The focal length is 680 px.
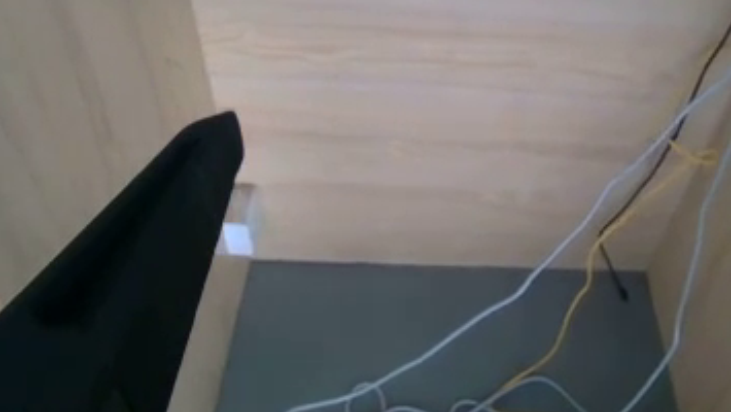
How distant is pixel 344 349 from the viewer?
3.718ft

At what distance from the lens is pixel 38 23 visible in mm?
531

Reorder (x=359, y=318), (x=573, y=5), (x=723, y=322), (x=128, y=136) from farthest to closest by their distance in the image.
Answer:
(x=359, y=318)
(x=723, y=322)
(x=573, y=5)
(x=128, y=136)

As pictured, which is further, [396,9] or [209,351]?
[209,351]

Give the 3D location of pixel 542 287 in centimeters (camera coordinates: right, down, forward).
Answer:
(31.4, 14.7, 117.1)

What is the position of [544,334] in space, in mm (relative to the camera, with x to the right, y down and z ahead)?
(305, 221, 1127)

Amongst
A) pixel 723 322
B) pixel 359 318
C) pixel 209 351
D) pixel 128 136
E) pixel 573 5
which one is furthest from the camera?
pixel 359 318

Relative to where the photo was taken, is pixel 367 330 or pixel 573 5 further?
pixel 367 330

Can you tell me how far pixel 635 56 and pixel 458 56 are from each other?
0.23 metres

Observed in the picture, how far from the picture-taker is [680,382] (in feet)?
3.45

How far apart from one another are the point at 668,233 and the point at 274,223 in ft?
2.15

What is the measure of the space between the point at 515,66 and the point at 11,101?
23.00 inches

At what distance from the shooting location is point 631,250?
45.09 inches

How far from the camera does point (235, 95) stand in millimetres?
933

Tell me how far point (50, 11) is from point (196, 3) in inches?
11.65

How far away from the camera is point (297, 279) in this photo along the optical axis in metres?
1.21

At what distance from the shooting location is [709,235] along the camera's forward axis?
3.122 ft

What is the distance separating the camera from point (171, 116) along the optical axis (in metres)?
0.78

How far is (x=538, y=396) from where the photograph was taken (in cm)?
107.2

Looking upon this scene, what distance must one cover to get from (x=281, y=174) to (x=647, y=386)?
678 mm

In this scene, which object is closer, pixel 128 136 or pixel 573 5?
pixel 128 136

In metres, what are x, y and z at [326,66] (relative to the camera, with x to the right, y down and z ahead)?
(-0.048, -0.178, 0.888)

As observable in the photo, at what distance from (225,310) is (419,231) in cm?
33.2
